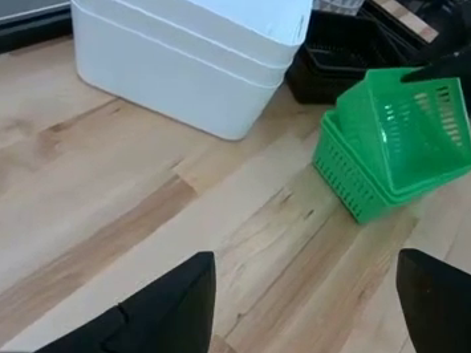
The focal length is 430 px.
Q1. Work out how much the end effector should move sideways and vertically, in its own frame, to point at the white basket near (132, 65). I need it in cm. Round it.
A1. The sideways and vertical offset from the gripper's axis to the white basket near (132, 65) is 13 centimeters left and 3 centimeters up.

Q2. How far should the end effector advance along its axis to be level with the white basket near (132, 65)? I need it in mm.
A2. Ignoring sideways offset, the white basket near (132, 65) is ahead of the fingertips along the gripper's pointing direction by 302 millimeters.

